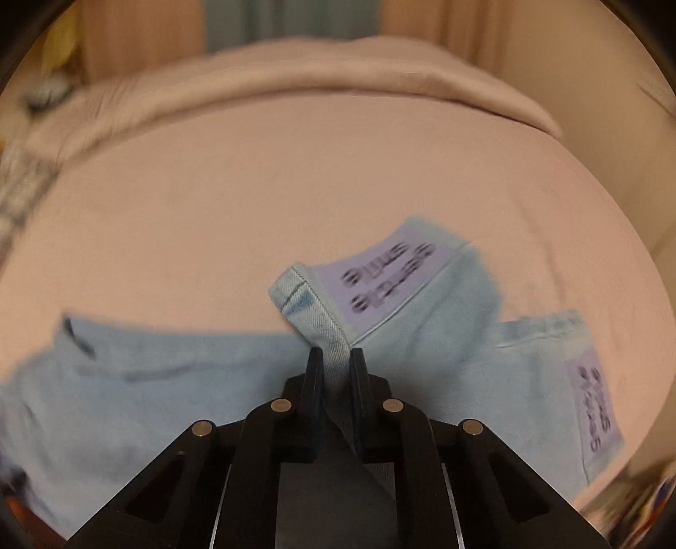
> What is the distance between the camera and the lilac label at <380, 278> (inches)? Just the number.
6.5
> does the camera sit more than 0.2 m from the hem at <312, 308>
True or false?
False
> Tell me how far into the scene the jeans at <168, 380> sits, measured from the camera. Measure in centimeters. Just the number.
13.8
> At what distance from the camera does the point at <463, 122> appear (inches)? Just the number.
14.6
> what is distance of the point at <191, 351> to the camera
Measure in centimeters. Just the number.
14.9
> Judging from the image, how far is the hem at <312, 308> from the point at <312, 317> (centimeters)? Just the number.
0.6
